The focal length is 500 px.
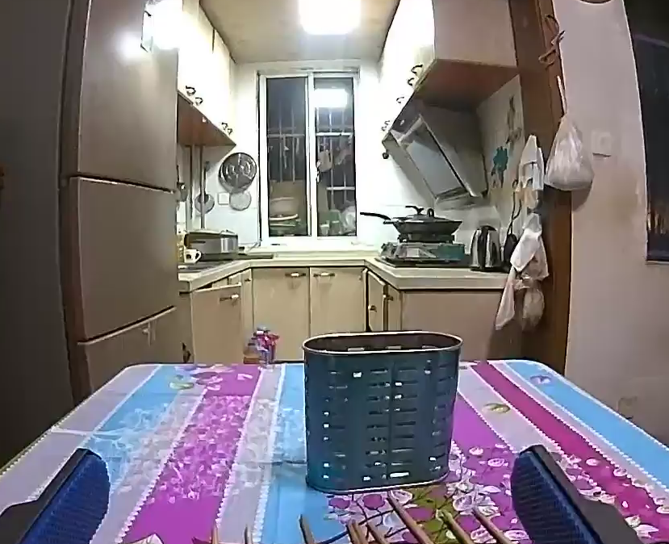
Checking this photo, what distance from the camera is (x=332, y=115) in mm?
3856

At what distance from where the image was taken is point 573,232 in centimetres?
159.1

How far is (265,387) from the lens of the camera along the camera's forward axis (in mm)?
754

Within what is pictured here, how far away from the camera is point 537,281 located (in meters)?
1.670

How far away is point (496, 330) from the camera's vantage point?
6.249 ft

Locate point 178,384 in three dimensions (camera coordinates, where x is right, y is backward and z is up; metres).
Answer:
(-0.252, -0.764, -0.181)

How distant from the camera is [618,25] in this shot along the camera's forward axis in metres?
1.553

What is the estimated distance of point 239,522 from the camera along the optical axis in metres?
0.385

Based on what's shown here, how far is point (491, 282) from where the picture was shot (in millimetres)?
1891

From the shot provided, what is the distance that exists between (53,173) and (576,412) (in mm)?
1058

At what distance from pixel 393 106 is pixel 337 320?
57.35 inches

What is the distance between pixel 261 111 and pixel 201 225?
40.15 inches

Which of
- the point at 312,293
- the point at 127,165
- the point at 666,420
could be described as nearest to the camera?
the point at 127,165

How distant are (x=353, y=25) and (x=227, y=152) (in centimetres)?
136.7

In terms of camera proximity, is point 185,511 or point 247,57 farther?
point 247,57

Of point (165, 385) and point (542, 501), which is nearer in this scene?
point (542, 501)

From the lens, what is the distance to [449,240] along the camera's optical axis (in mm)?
2532

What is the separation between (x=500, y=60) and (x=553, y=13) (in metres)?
0.337

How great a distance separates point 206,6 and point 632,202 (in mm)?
2462

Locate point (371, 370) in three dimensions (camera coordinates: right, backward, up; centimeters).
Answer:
(3.3, -43.3, -8.7)

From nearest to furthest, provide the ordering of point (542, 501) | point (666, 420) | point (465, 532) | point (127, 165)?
point (542, 501) → point (465, 532) → point (127, 165) → point (666, 420)

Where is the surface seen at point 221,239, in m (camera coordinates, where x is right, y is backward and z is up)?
(-0.733, -3.181, 0.217)

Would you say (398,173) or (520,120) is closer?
(520,120)
